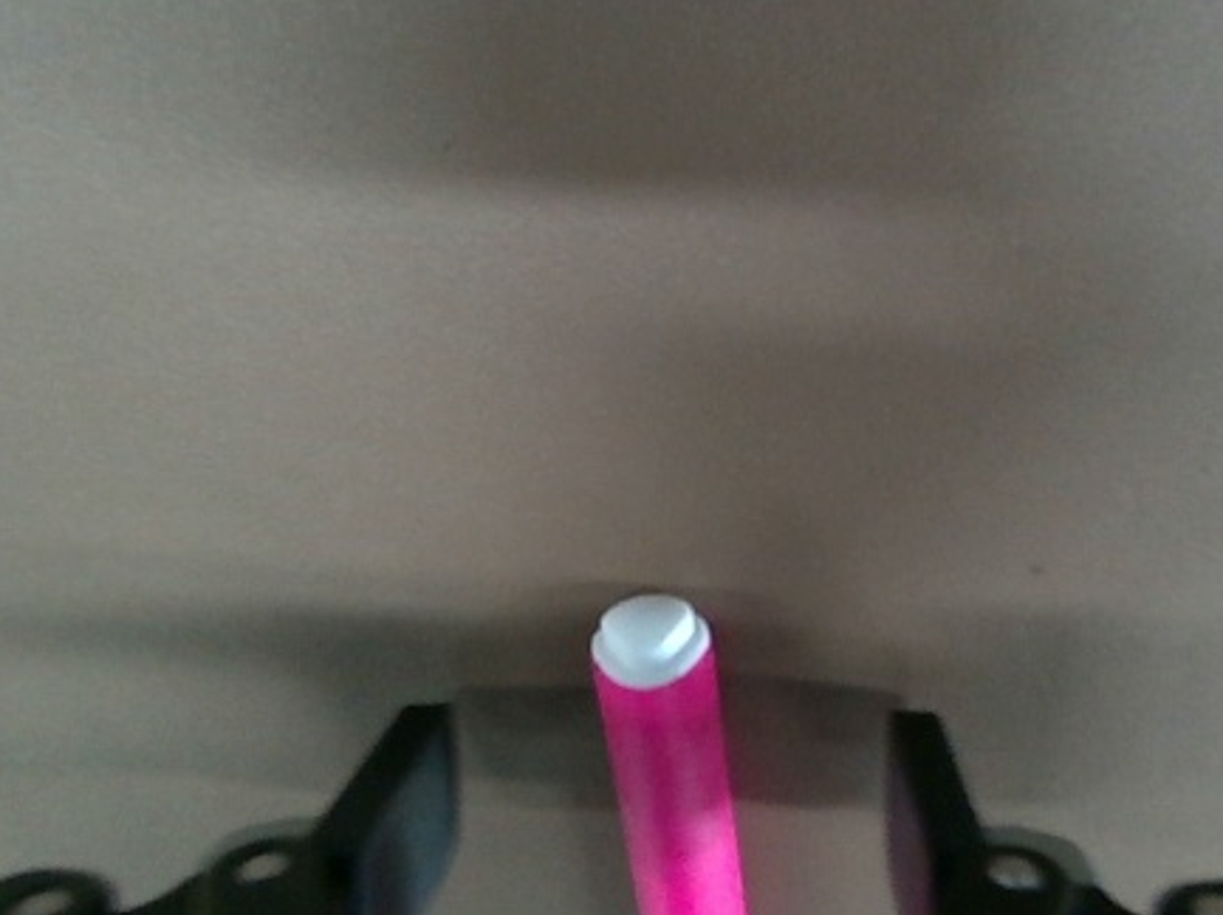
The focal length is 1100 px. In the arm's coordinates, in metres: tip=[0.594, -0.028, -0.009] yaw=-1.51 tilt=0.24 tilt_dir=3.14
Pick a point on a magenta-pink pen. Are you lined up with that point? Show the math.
Magenta-pink pen: at (679, 814)
Where the gripper would land: (677, 760)
Error right in the image ≈ 0.001 m
Error up in the image ≈ 0.006 m, ignoring height (the point only appears below the landing spot because of the viewpoint)
Image right, in the arm's axes = (cos(yaw), sin(yaw)) = (cos(-1.51), sin(-1.51)) = (0.061, -0.998)
Image up, in the arm's axes = (-sin(yaw), cos(yaw)) = (0.998, 0.061)
Move = error right × image right + error up × image up = 0.001 × (0.061, -0.998) + 0.006 × (0.998, 0.061) = (0.006, -0.001) m
Target = tip + move = (0.594, -0.028) + (0.006, -0.001) = (0.600, -0.029) m
Length of the move = √(0.006² + (-0.001)²) = 0.006 m
Lined up (within 0.02 m)? 0.006 < 0.02, so yes
